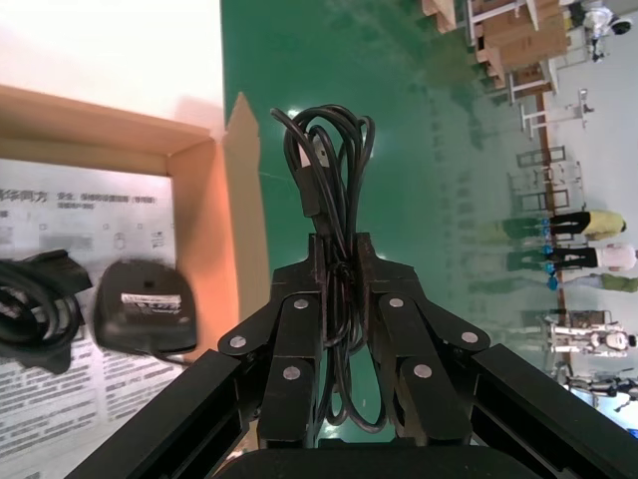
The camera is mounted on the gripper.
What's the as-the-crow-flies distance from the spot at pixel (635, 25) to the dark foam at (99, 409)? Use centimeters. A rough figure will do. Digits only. not found
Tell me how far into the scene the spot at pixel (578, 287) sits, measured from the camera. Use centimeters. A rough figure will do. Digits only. 554
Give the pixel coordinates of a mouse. (144, 304)
